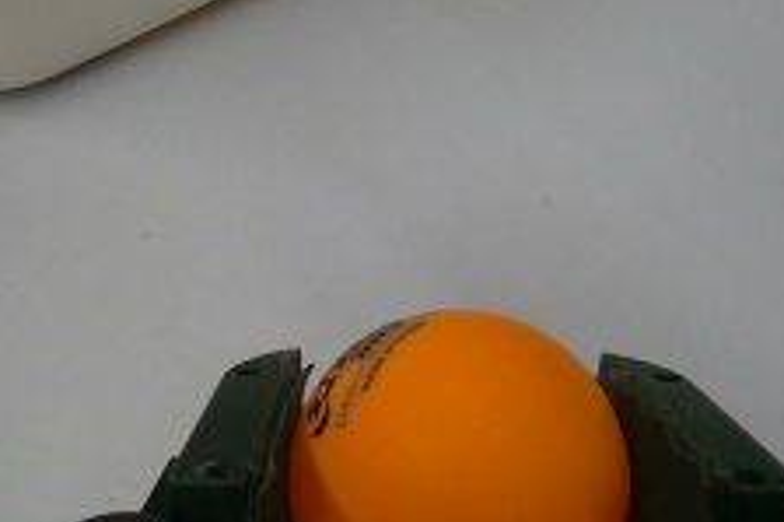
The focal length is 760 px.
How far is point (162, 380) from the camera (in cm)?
17.6
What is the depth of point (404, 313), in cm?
18.0
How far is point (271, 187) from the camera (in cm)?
20.7
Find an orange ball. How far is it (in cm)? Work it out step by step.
Position in the image: (460, 446)
Opposite edges: (292, 478), (628, 478)
Span in pixels = 628 - 292 = 336 px
Physical span: about 3.6 cm
Depth = focal length * physical span / span in pixels = 760 * 3.6 / 336 = 8.1 cm
